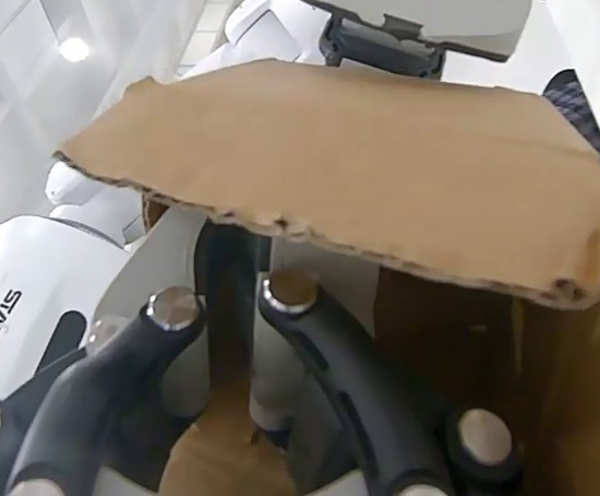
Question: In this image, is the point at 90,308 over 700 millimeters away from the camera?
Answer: No.

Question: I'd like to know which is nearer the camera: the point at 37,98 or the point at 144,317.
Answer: point at 144,317

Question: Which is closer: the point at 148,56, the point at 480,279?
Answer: point at 480,279

